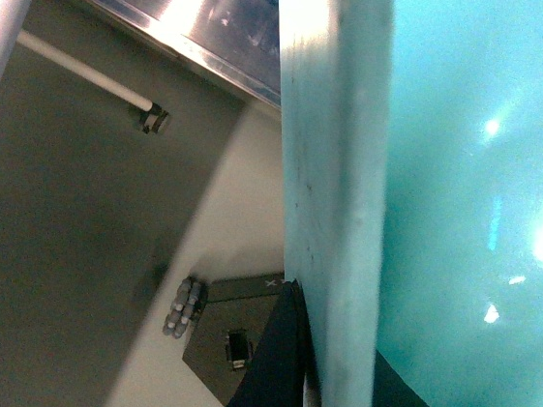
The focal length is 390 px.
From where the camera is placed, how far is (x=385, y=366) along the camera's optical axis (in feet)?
0.234

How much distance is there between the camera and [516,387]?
0.152 metres

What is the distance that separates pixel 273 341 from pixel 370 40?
0.056 meters

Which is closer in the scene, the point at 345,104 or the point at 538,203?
the point at 345,104

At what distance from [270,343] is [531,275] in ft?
0.416

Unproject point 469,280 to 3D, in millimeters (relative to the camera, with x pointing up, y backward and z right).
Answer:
(-30, -152, 77)

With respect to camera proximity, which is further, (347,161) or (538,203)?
(538,203)

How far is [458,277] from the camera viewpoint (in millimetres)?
152

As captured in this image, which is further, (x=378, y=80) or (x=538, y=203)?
(x=538, y=203)

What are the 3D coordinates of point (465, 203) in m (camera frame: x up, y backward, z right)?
(0.000, -0.149, 0.074)

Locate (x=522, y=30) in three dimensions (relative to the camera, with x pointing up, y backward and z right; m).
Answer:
(0.063, -0.144, 0.091)

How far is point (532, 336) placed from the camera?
153 millimetres

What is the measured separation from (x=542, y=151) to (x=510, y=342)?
75 millimetres

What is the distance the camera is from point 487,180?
0.149m

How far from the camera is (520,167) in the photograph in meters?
0.148

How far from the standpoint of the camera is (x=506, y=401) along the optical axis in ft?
0.494

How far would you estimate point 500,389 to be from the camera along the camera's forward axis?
0.496 feet

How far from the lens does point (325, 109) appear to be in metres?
0.063

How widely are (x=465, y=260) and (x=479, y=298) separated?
1.6 cm

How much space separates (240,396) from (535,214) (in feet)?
0.451
